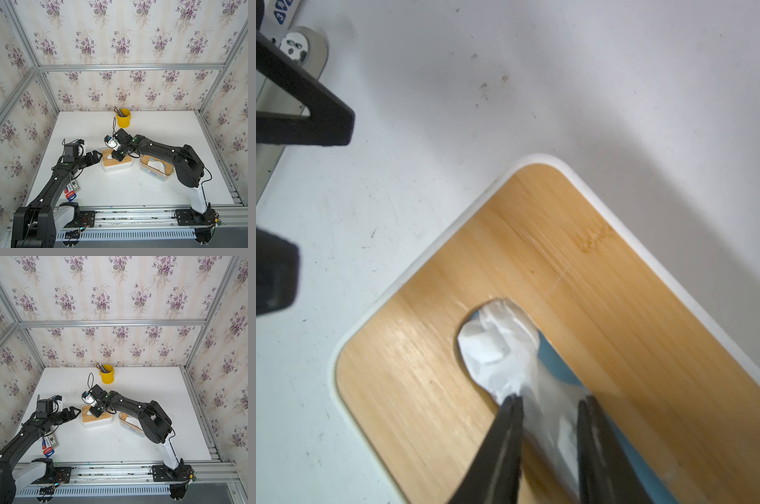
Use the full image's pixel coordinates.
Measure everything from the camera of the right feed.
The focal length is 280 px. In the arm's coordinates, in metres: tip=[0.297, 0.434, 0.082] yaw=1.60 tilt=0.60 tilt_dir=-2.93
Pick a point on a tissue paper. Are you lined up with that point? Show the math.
Tissue paper: at (500, 344)
Spot straight below the gripper: (544, 411)
Error right in the image ≈ -0.014 m
Error up in the image ≈ 0.020 m
Image right, in the arm's axes = (cos(yaw), sin(yaw)) = (cos(1.60), sin(1.60)) = (-0.029, 1.000)
Image up, in the arm's axes = (-sin(yaw), cos(yaw)) = (-1.000, -0.029)
Move = error right × image right + error up × image up = -0.014 × (-0.029, 1.000) + 0.020 × (-1.000, -0.029) = (-0.020, -0.015) m
New position = tip + move = (0.297, 0.434) + (-0.020, -0.015) = (0.277, 0.419) m
Distance to move = √((-0.020)² + (-0.015)²) = 0.025 m
Lined up (within 0.02 m)? 0.025 ≥ 0.02, so no
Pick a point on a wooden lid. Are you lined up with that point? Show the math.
Wooden lid: at (597, 280)
Spot straight below the gripper: (544, 411)
Error right in the image ≈ 0.017 m
Error up in the image ≈ 0.041 m
Image right, in the arm's axes = (cos(yaw), sin(yaw)) = (cos(1.60), sin(1.60)) = (-0.029, 1.000)
Image up, in the arm's axes = (-sin(yaw), cos(yaw)) = (-1.000, -0.029)
Move = error right × image right + error up × image up = 0.017 × (-0.029, 1.000) + 0.041 × (-1.000, -0.029) = (-0.041, 0.016) m
New position = tip + move = (0.297, 0.434) + (-0.041, 0.016) = (0.256, 0.450) m
Distance to move = √((-0.041)² + 0.016²) = 0.044 m
Lined up (within 0.02 m)? 0.044 ≥ 0.02, so no
